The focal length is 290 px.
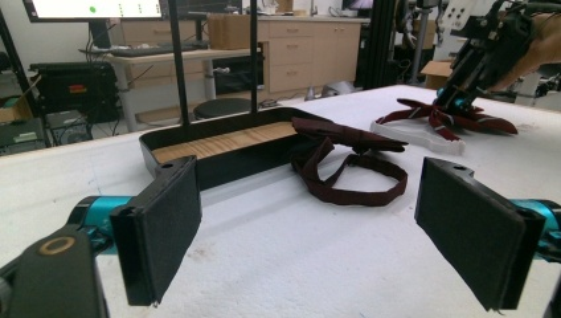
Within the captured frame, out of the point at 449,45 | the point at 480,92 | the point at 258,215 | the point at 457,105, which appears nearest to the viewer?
the point at 258,215

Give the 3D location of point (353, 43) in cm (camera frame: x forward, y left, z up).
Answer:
(348.3, -88.7, 141.0)

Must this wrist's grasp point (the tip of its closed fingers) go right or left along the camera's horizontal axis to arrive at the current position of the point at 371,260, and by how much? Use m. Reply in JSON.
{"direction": "right", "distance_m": 0.048}

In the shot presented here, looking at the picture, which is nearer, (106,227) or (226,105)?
(106,227)

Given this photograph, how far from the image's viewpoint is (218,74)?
2661 mm

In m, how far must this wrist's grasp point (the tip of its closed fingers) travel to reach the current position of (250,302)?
0.084

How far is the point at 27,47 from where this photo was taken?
7.398 feet

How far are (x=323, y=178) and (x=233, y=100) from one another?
1.257 meters

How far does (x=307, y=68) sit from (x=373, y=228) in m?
3.191

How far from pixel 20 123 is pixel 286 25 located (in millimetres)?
2292

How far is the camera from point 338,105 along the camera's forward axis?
1.732 feet

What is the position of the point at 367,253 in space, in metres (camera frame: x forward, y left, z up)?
(0.186, -0.056, -0.061)

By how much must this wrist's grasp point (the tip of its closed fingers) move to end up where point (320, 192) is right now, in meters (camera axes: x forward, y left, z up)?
(0.127, -0.024, -0.021)

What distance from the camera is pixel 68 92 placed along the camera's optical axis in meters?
2.246

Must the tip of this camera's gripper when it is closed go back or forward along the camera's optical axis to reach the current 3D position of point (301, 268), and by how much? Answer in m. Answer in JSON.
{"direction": "forward", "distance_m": 0.062}

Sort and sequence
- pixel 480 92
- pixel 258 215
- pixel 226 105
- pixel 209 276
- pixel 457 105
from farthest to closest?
1. pixel 226 105
2. pixel 457 105
3. pixel 480 92
4. pixel 258 215
5. pixel 209 276

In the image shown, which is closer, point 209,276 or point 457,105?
point 209,276

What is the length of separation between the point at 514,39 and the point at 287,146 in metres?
0.293

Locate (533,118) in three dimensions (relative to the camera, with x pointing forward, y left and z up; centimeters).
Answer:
(45.7, -40.6, 6.5)

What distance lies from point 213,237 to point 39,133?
4.708 ft

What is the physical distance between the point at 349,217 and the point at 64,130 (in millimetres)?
1580

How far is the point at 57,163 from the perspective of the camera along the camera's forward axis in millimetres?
305

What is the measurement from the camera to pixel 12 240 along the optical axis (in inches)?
7.77

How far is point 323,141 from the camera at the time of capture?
26.6 centimetres

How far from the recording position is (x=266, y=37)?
276.4 cm

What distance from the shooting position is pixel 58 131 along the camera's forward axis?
4.412 ft

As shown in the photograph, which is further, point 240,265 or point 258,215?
point 258,215
